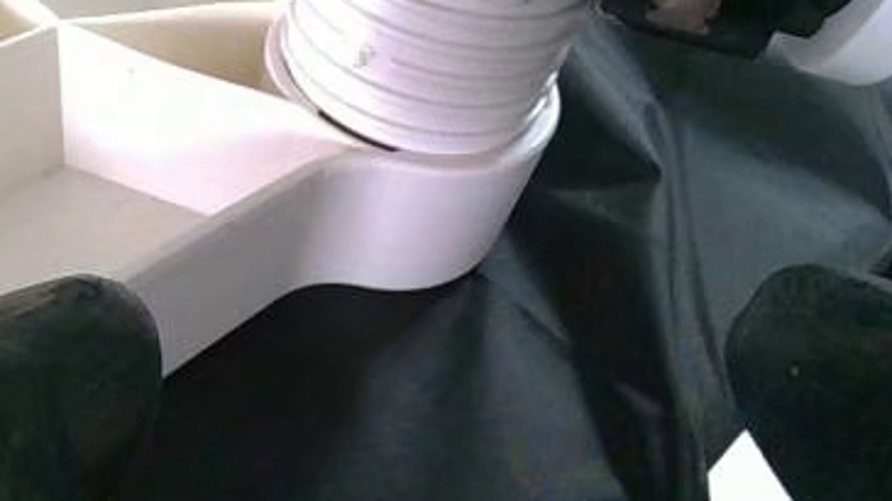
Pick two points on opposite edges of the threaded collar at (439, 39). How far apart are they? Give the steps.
True size ≈ 4.8 cm
Endpoints: (286, 8), (559, 64)
Size in the image = √((559 - 286)² + (64 - 8)²) = 279 px
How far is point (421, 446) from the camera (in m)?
0.194
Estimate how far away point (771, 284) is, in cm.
9.6
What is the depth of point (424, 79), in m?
0.162
